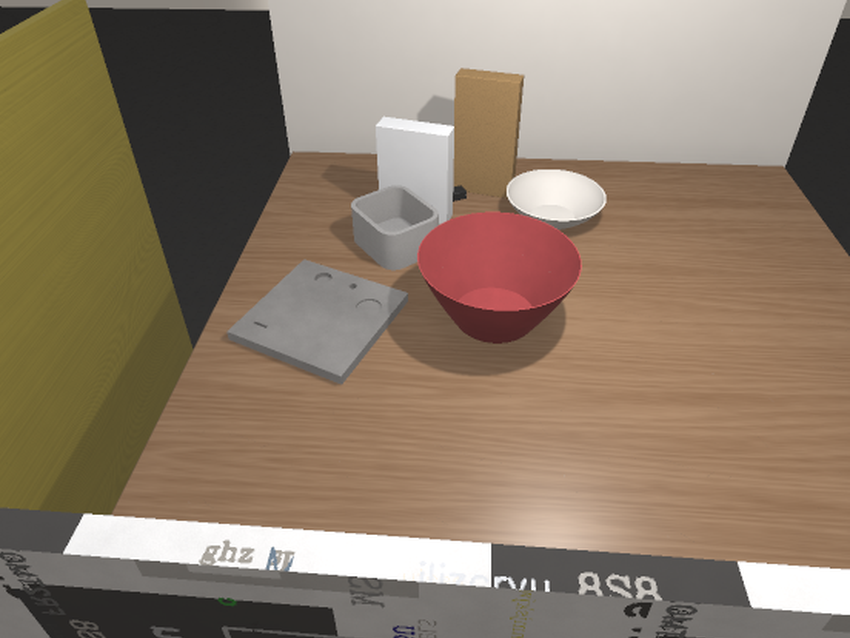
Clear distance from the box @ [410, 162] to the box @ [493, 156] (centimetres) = 8.0
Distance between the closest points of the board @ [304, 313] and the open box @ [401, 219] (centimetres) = 5.2
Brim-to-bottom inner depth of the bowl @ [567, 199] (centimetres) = 4.5
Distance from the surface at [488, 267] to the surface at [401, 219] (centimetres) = 21.2
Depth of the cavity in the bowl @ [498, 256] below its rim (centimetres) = 10.1
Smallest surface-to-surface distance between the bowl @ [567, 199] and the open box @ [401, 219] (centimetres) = 13.2
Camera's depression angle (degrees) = 42
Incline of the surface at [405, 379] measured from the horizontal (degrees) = 0
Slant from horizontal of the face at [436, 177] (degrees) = 90
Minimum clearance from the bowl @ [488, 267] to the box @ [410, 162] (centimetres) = 12.6
